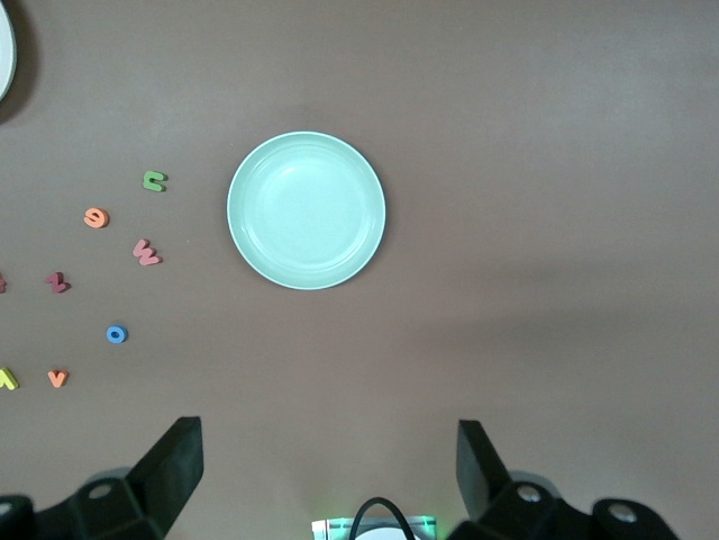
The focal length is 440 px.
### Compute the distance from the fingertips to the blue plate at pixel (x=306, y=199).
17 in

